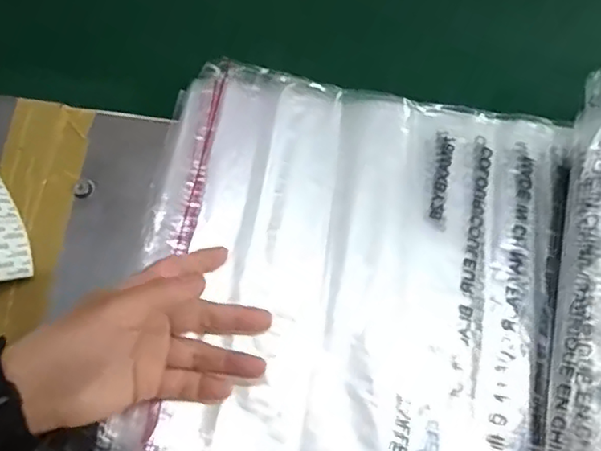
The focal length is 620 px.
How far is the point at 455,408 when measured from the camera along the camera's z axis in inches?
15.32

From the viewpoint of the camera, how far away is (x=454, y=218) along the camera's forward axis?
0.434 m

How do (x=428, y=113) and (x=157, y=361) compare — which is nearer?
(x=157, y=361)

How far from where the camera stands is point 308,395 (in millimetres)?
381

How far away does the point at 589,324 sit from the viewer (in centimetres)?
39.1

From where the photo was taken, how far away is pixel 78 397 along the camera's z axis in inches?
12.42

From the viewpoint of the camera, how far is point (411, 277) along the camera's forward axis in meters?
0.418

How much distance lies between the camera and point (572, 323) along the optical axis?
0.395 meters

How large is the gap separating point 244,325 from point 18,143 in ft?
0.700

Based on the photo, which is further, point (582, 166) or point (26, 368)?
point (582, 166)

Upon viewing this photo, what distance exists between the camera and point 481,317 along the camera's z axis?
1.353 feet

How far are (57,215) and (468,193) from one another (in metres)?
0.286

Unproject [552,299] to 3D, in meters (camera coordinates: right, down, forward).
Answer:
(0.162, 0.049, 0.422)

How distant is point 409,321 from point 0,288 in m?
0.269

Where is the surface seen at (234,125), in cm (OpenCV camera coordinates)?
(-4.7, -7.0, 43.6)

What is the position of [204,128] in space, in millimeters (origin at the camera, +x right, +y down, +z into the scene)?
(-68, -68, 432)

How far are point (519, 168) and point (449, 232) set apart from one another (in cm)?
7.2

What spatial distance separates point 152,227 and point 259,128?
103 millimetres

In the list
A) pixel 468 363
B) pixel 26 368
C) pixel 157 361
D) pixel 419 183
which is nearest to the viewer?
pixel 26 368

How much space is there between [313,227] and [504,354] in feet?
0.477

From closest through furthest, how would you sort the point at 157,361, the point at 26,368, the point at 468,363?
the point at 26,368 < the point at 157,361 < the point at 468,363

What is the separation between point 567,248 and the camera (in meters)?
0.419
